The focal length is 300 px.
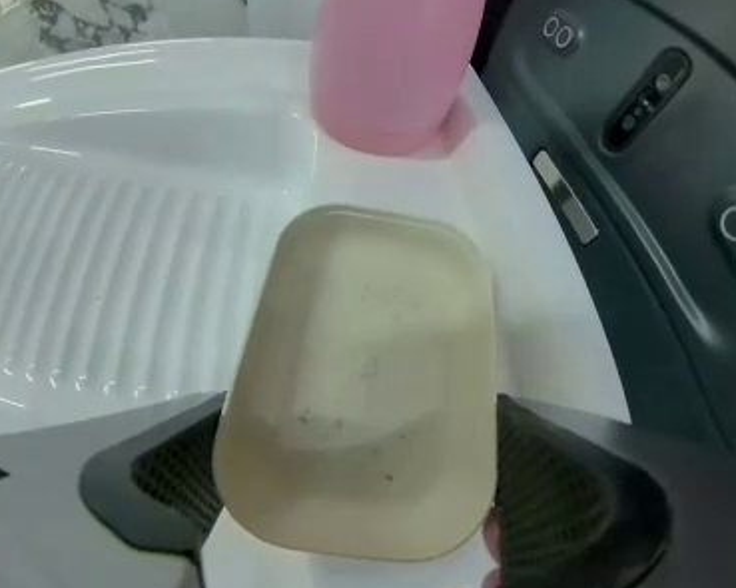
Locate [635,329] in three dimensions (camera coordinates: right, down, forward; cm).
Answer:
(19.2, 3.2, 17.9)

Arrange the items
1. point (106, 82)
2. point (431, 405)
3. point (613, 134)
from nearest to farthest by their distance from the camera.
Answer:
point (431, 405)
point (106, 82)
point (613, 134)

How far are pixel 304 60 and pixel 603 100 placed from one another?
0.225m

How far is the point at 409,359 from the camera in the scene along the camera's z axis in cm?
9.9

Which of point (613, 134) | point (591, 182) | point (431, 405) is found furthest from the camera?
point (591, 182)

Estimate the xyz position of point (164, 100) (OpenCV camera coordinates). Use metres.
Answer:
(-0.131, -0.119, 0.145)

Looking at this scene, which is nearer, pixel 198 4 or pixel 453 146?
pixel 453 146

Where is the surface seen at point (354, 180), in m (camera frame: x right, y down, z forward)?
(-0.007, -0.057, 0.144)

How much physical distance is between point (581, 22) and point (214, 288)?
0.344m

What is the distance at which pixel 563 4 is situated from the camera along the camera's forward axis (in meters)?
0.165

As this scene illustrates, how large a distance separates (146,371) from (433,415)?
0.148 metres

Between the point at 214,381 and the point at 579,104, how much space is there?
325mm

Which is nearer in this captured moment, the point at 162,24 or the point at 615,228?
the point at 615,228

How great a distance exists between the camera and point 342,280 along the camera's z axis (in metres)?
0.100

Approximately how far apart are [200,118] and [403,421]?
0.197 metres

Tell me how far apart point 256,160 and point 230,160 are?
0.018 metres

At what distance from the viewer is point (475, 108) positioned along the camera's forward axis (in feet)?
0.473

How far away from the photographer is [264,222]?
0.583 ft

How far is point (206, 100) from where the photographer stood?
15.0 cm

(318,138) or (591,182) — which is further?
(591,182)

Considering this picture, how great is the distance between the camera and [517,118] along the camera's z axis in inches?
10.06

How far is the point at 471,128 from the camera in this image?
0.467 ft

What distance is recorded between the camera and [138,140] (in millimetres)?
154
